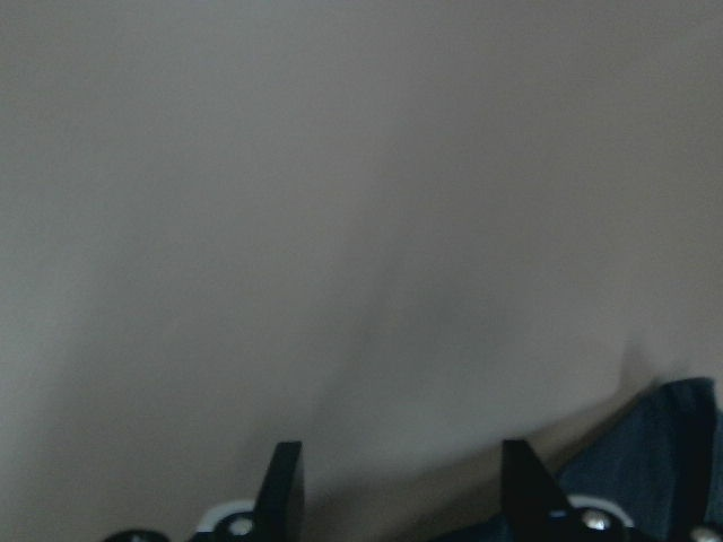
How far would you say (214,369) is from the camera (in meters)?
0.229

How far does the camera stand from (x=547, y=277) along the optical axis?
1.029 ft

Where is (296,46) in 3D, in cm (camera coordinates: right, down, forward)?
(-3.6, -12.5, 29.0)

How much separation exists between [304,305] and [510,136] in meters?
0.173

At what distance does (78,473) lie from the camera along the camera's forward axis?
7.92 inches

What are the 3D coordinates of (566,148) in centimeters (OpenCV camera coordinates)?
(13.2, -8.1, 34.1)

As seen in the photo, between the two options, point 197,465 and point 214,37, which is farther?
point 214,37

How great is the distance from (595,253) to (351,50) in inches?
7.66

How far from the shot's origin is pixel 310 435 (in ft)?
0.772

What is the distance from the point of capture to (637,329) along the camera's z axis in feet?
1.068

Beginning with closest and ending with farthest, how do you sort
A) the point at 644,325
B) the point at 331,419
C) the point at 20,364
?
the point at 20,364
the point at 331,419
the point at 644,325

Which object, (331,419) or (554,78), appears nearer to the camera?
(331,419)

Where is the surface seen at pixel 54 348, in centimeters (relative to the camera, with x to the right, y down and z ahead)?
(-12.3, 3.0, 21.0)

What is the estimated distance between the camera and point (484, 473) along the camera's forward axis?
10.24 inches

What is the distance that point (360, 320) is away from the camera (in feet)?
0.856

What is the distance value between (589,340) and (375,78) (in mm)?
197

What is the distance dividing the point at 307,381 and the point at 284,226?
77mm

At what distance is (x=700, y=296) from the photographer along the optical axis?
0.353m

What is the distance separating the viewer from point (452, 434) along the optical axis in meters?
0.260

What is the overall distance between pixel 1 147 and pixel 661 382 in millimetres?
369

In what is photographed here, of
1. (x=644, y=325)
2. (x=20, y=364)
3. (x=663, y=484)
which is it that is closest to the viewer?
(x=20, y=364)

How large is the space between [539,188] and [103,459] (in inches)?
10.81

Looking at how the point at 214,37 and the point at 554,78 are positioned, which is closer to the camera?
the point at 214,37
